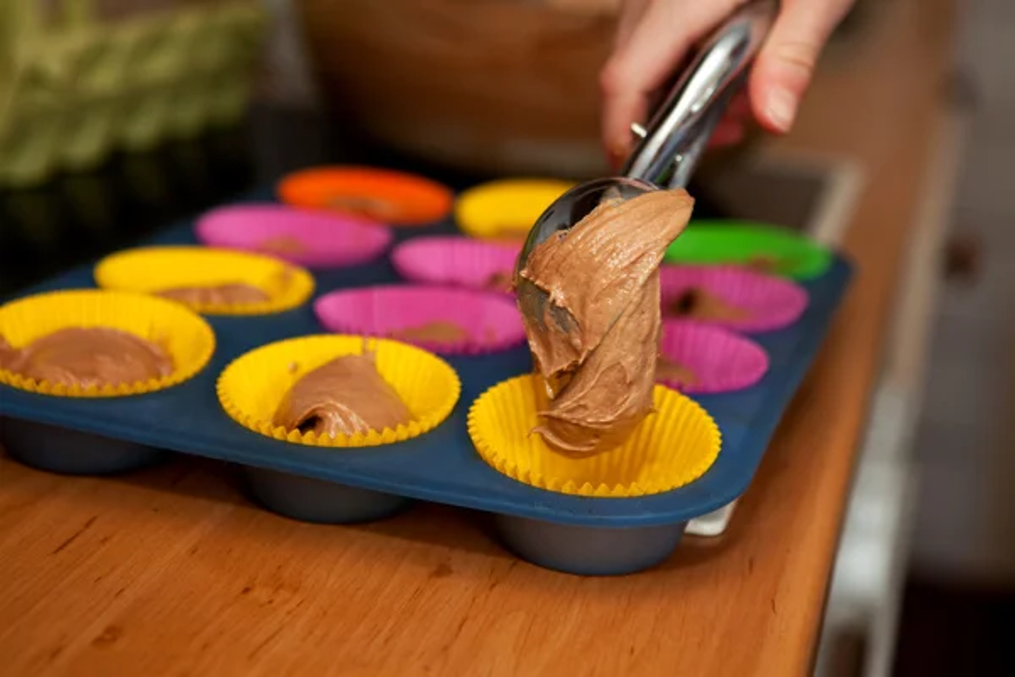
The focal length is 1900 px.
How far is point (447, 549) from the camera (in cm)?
52.3
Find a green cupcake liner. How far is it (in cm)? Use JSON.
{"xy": [750, 249], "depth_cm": 71.6}
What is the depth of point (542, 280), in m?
0.514
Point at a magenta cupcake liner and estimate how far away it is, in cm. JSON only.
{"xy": [423, 312], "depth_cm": 63.7}
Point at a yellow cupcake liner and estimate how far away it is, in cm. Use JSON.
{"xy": [598, 474], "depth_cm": 55.7}
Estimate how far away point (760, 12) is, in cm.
59.0
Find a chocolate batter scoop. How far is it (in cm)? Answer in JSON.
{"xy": [601, 319], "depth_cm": 51.2}
